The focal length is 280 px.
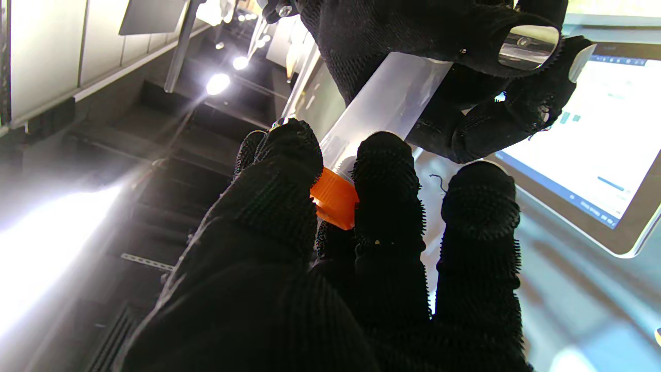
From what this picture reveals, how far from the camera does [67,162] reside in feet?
10.325

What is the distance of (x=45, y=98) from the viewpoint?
278.3 centimetres

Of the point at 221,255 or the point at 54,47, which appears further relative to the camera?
the point at 54,47

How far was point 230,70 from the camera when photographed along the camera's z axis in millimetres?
5134

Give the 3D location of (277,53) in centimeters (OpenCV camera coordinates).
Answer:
(-90.4, -238.1, 512.3)

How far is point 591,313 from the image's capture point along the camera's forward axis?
0.487 m

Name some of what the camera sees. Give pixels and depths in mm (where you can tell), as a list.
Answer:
- clear test tube (384, 105)
- orange cap (335, 198): 124 mm

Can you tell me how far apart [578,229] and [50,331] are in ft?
8.729

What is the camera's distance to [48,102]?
9.310 feet

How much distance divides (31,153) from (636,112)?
4.131 metres

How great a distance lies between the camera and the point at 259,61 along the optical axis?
17.223 ft

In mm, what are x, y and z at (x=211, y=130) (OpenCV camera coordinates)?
(-2012, -951, 4899)

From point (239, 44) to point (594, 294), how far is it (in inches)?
223.00

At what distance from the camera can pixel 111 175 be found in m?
3.275

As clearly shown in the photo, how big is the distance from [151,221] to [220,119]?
2441 mm

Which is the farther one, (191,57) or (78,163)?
(191,57)

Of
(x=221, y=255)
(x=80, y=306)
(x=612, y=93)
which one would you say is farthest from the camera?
(x=80, y=306)

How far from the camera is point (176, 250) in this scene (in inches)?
114.37
